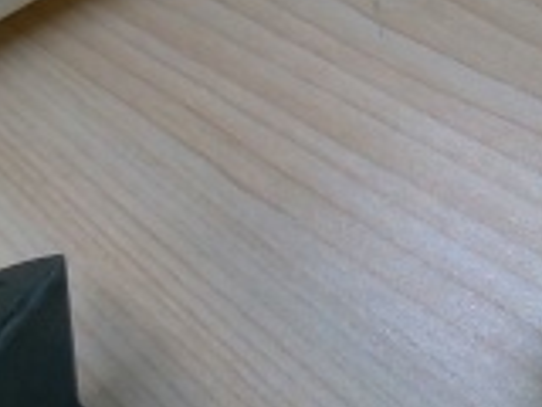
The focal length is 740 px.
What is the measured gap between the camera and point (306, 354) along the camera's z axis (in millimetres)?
109

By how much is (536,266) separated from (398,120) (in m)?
0.04

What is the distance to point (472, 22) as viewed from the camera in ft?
0.47

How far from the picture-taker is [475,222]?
0.396 ft

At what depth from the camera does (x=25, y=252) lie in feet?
0.39

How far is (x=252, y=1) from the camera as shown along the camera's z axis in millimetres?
148

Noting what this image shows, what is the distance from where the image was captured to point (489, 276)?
116 mm

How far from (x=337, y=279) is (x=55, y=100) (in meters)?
0.06

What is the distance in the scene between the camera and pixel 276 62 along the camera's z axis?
139mm

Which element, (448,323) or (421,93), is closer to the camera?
(448,323)

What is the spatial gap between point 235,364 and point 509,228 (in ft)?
0.16

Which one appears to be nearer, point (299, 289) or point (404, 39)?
point (299, 289)

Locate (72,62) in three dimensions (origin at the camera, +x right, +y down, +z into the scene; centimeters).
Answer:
(-3.7, -2.6, 14.0)

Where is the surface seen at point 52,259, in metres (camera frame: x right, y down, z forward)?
(-0.026, 0.007, 0.088)

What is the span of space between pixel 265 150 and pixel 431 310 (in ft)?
0.13

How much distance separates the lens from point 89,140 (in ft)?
0.43

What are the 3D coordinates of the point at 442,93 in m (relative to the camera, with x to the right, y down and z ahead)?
(0.031, -0.020, 0.135)

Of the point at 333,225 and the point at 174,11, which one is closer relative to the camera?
the point at 333,225

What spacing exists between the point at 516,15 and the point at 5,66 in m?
0.10

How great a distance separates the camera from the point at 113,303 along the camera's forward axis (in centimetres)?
11.4

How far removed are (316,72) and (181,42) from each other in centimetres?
2.7
